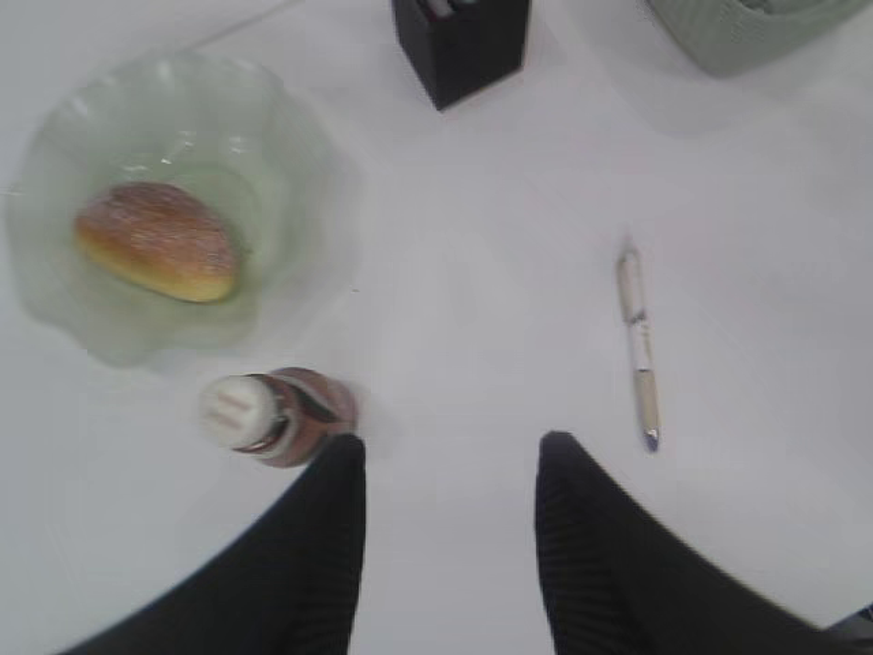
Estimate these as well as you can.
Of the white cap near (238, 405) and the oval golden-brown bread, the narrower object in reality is the white cap.
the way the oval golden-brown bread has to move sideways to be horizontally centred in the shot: right.
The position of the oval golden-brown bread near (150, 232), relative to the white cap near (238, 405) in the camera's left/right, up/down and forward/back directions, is 9.3 cm left, 9.0 cm up and 13.0 cm forward.
